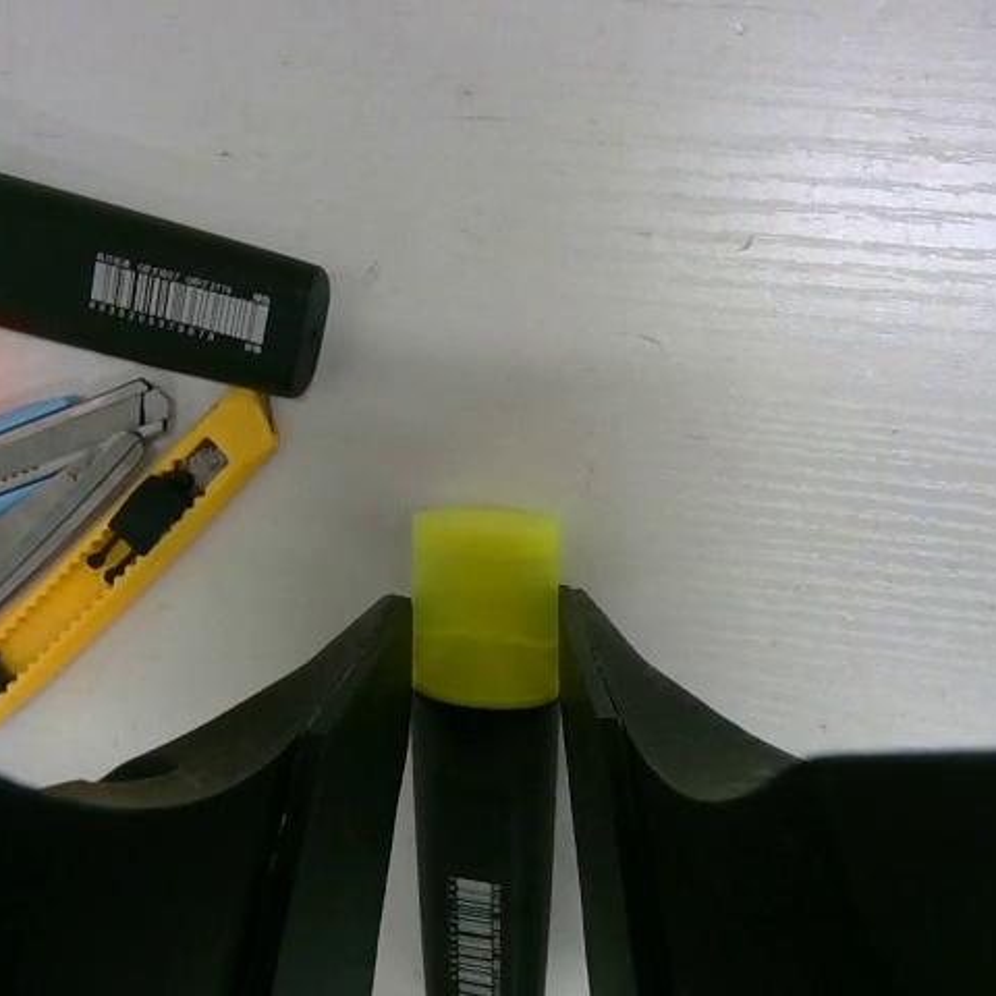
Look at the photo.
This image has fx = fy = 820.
If the yellow cutter seen at x=106, y=557 slid straight toward the gripper, which way would it move across this image, left or right?
A. right
B. left
Answer: A.
If the image were rotated 90 degrees counterclockwise, would the yellow cap seen at x=486, y=571 be above or below the yellow cutter seen at x=106, y=557?
A. above
B. below
Answer: A.
